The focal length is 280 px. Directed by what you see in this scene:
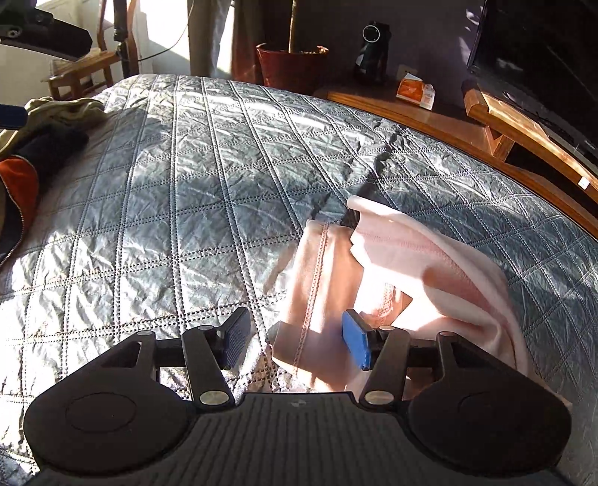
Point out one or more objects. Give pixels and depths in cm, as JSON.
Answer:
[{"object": "quilted bed", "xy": [187, 209], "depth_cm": 23.1}]

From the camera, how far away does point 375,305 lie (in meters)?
0.144

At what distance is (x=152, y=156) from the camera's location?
27.9cm

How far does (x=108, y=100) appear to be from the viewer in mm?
399

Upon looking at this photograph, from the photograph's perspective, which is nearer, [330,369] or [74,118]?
[330,369]

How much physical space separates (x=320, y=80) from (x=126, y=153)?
2.543ft

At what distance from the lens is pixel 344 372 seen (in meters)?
0.132

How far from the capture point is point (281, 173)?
26.9 cm

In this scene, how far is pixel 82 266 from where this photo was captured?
7.21 inches

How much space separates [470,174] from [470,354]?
0.315 metres

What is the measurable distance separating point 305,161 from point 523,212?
0.948ft

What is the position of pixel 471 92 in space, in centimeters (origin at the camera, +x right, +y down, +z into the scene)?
(55.6, -51.1, 66.2)

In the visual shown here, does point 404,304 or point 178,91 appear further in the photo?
point 178,91

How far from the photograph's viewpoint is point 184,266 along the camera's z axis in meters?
0.195

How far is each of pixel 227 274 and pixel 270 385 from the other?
0.084m

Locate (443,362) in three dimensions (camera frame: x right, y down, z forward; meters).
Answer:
(0.041, 0.032, 0.067)

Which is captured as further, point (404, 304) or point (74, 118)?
point (74, 118)

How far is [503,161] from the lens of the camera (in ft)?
2.080
